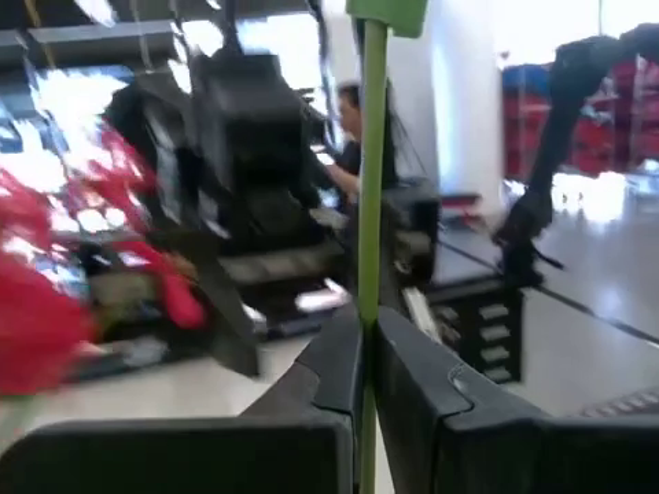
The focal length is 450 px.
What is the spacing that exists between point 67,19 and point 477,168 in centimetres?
319.3

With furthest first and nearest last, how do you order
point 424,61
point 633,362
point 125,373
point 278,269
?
point 424,61, point 633,362, point 125,373, point 278,269

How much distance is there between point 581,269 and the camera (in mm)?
3317

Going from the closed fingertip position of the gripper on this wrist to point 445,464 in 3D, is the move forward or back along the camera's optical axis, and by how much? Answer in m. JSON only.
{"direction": "back", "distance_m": 0.053}

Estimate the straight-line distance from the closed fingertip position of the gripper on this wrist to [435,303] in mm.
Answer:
697

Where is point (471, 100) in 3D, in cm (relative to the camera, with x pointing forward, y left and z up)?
(379.6, -120.9, 124.5)

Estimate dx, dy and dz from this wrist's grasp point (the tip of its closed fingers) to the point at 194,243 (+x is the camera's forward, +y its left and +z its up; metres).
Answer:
(0.089, 0.070, 0.022)

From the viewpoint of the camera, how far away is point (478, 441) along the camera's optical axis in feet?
0.155

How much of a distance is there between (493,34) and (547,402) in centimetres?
302.8

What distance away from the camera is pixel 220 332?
0.641 ft

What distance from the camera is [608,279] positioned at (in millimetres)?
3096

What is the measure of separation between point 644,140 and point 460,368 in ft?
16.413

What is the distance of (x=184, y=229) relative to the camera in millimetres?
199

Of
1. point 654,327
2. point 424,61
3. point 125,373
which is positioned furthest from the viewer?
point 424,61

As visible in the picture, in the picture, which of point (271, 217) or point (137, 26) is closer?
point (271, 217)

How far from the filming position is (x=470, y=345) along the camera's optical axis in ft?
2.629

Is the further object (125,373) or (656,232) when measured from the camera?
(656,232)

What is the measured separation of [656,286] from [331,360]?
11.608ft

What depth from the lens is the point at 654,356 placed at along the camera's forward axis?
2.162 meters

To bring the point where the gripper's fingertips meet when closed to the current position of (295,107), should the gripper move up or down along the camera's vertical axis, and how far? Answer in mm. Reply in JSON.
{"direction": "up", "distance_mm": 89}

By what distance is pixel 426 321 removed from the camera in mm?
683

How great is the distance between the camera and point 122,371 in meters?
0.669

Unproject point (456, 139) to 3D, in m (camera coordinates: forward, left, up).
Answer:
(3.855, -1.096, 0.931)

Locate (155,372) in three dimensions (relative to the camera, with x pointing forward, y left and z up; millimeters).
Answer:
(654, 258, -186)

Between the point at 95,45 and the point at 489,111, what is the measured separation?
3.028m

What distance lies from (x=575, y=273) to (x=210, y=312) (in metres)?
3.574

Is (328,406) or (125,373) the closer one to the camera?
(328,406)
